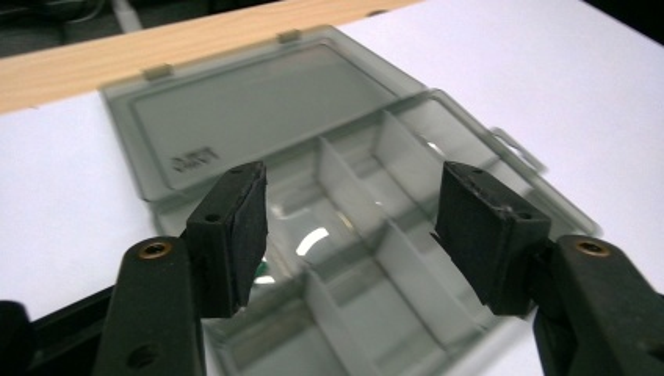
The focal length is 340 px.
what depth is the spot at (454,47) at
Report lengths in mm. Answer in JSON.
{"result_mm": 336}
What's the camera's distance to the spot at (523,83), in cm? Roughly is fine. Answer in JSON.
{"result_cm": 32}
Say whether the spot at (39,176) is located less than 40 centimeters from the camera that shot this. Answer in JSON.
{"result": true}
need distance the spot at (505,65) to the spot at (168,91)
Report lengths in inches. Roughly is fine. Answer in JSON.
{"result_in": 12}
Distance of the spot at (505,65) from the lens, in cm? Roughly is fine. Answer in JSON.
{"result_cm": 33}
